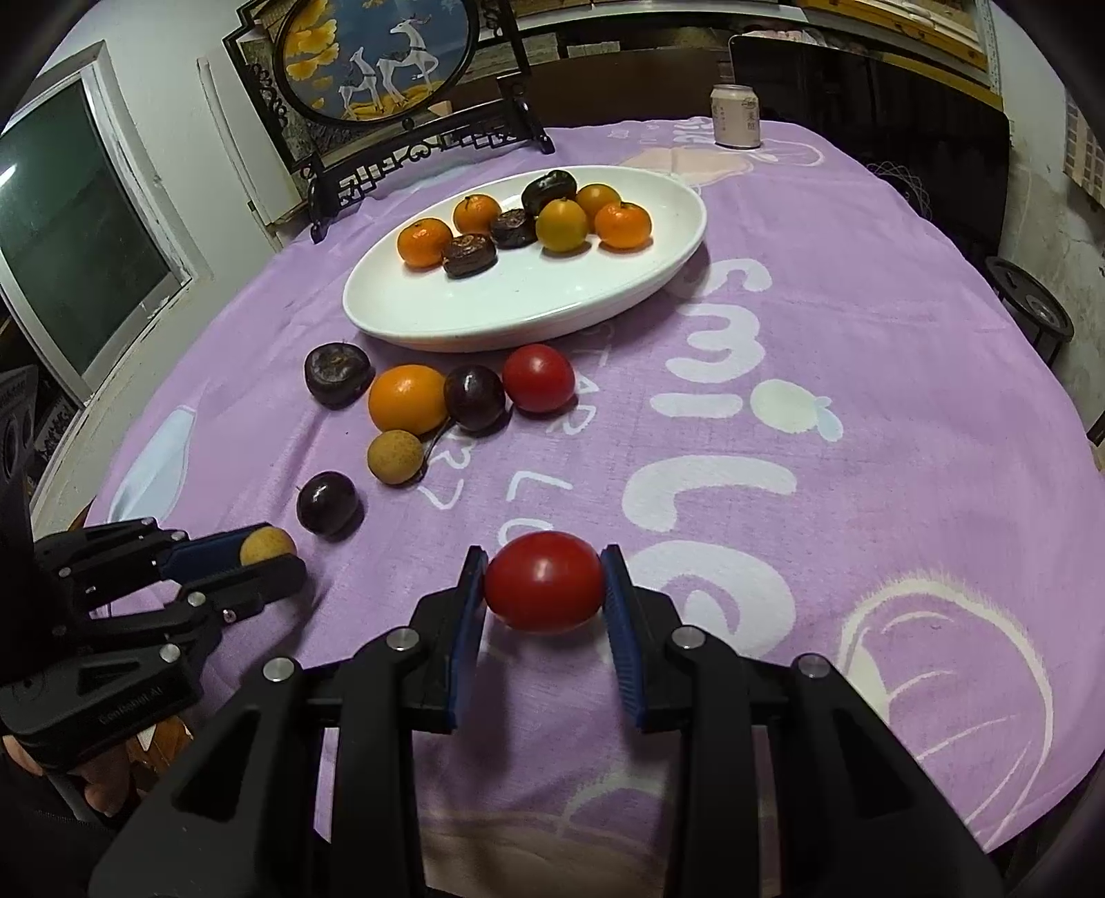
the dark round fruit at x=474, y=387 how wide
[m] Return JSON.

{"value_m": 0.027}

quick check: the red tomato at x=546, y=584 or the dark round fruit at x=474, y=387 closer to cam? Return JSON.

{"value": "red tomato"}

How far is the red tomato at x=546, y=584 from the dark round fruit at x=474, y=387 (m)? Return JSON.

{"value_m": 0.107}

